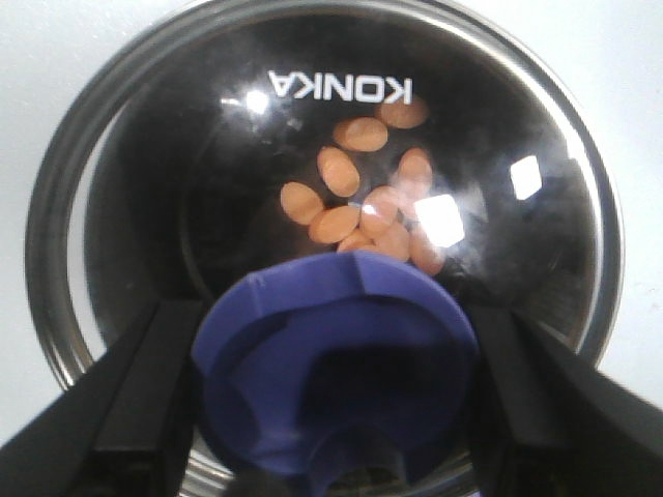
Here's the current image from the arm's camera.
Between the surface at (73,149) and the surface at (414,165), the lens is nearest to the surface at (73,149).
Of the surface at (450,387) and the surface at (333,179), nearest the camera position is the surface at (450,387).
Measured in 3D, the distance from the surface at (450,387) to the surface at (333,179) is 167mm.
The surface at (352,210) has a depth from the camera of 252mm.
Depth comparison of the surface at (521,442) and the surface at (119,329): the farther is the surface at (119,329).
